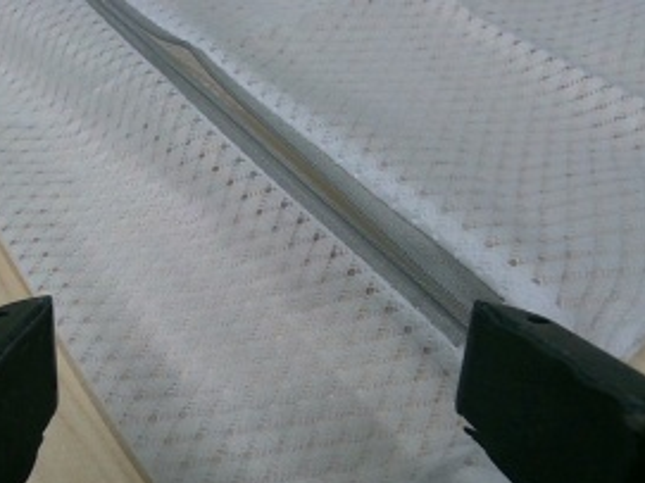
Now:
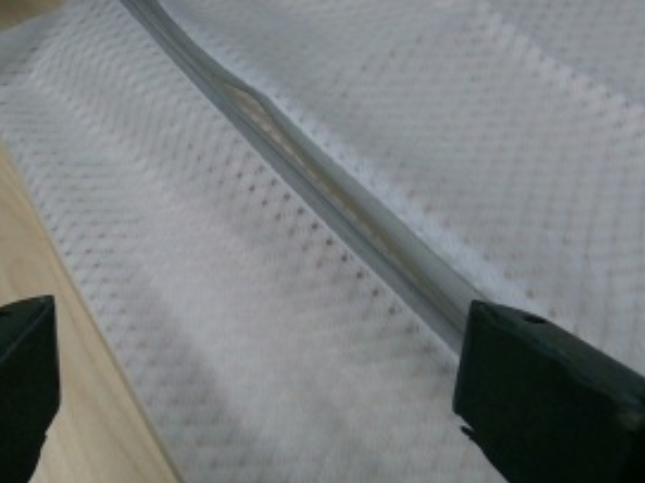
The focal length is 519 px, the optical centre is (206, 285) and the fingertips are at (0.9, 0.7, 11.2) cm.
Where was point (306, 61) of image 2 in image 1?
[240, 20]
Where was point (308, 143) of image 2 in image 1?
[247, 97]
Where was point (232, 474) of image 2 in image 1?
[188, 449]
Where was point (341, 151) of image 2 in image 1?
[285, 106]
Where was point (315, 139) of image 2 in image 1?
[253, 92]
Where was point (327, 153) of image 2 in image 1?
[270, 108]
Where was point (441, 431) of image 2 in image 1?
[405, 390]
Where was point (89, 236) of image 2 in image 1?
[19, 197]
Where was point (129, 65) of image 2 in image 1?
[60, 25]
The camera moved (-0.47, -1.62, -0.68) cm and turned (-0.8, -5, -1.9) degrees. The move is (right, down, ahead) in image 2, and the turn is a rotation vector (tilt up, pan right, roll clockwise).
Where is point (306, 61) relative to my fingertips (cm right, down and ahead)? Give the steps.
Match in image 1: (240, 20)
Lens distortion: small
Without the rotation = (240, 20) rotated by (0.8, 5, 1.9) degrees = (295, 10)
Disparity in y = 10 - 61 = -51 px
Pixels from centre = 10 - 285 = -275 px
Depth = (focal length * move down - pixels from centre * move ahead) / disparity = (519 * (-1.62) - (-275) * (-0.68)) / (-51) = (-840.78 - 187) / (-51) = -1027.78 / (-51) = 20.2 cm
Right of the camera = (x - centre x) * depth / focal length = (306 - 206) * 20.2 / 519 = 3.9 cm
Down from the camera = (y - centre y) * depth / focal length = (61 - 285) * 20.2 / 519 = -8.7 cm
Offset = (right, down, depth) - fingertips = (3.9, -8.7, 20.2) - (0.9, 0.7, 11.2) = (3.0, -9.4, 9.0) cm
Between the fingers? no
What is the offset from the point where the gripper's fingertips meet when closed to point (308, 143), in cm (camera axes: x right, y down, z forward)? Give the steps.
Match in image 1: (247, 97)
Lens distortion: small
Without the rotation = (247, 97) rotated by (0.8, 5, 1.9) degrees = (300, 89)
Disparity in y = 89 - 143 = -54 px
Pixels from centre = 89 - 285 = -196 px
Depth = (focal length * move down - pixels from centre * move ahead) / disparity = (519 * (-1.62) - (-196) * (-0.68)) / (-54) = (-840.78 - 133.28) / (-54) = -974.06 / (-54) = 18.0 cm
Right of the camera = (x - centre x) * depth / focal length = (308 - 206) * 18.0 / 519 = 3.5 cm
Down from the camera = (y - centre y) * depth / focal length = (143 - 285) * 18.0 / 519 = -4.9 cm
Offset = (right, down, depth) - fingertips = (3.5, -4.9, 18.0) - (0.9, 0.7, 11.2) = (2.6, -5.6, 6.8) cm
Between the fingers? no
